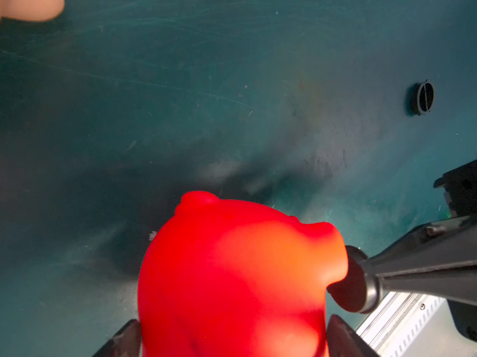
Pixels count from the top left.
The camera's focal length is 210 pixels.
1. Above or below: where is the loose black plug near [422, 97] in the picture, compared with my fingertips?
Above
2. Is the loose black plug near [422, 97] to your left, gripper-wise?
No
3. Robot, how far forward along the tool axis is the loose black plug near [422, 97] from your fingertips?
19.5 cm
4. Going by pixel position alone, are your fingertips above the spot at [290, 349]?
Yes
